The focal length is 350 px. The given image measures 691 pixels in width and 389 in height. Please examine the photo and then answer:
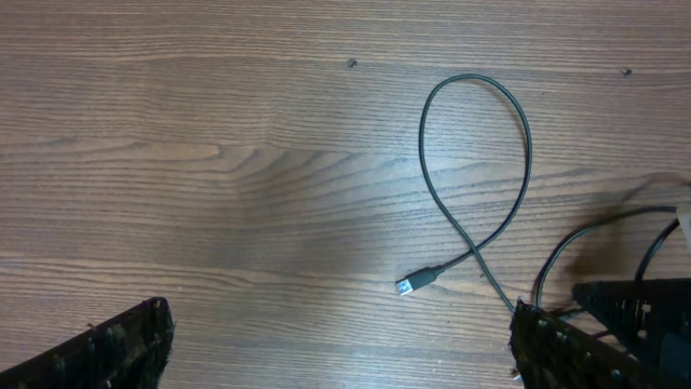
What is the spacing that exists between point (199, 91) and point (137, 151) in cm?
8.8

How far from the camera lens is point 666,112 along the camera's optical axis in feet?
1.132

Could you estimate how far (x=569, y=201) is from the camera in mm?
348

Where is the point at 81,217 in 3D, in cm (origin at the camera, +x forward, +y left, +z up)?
(35.4, 27.1, -2.3)

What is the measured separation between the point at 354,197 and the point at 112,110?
0.260 metres

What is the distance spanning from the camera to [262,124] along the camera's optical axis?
1.149ft

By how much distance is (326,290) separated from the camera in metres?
0.353

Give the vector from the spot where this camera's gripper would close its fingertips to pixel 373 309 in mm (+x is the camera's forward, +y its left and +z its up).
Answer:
(258, -27, -82)

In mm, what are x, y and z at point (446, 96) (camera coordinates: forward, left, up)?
(347, -99, 97)

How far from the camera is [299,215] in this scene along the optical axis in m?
0.352

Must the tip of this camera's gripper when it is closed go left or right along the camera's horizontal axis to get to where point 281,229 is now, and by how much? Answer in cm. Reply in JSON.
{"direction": "left", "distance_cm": 6.5}

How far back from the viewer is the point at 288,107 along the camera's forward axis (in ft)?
1.147

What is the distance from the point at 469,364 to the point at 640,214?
9.01 inches

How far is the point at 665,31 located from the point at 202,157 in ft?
1.561

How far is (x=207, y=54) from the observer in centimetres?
35.0

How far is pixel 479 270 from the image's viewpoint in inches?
13.83

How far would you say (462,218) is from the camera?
1.149 feet

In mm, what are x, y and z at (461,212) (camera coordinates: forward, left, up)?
(350, -115, -17)

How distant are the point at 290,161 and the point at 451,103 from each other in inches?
6.69

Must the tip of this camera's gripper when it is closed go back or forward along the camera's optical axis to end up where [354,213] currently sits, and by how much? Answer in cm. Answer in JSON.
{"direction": "forward", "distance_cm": 25.6}

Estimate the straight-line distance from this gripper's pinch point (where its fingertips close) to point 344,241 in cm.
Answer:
25.7

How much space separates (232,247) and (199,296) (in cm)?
6.1
